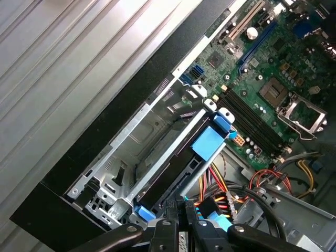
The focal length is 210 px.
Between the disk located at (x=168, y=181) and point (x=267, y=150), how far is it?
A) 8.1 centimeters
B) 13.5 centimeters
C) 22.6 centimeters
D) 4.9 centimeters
C
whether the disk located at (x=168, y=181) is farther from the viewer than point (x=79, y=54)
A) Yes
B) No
B
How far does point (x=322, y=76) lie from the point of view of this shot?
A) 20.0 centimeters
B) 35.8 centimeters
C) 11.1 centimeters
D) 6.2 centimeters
B
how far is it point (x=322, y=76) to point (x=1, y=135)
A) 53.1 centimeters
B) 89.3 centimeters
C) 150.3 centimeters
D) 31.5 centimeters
A
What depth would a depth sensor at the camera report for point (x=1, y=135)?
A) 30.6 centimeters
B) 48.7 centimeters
A
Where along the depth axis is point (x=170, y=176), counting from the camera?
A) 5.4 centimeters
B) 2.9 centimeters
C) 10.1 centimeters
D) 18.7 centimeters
D
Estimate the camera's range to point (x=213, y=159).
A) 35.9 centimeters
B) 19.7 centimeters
B
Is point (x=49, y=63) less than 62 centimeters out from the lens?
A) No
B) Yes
B
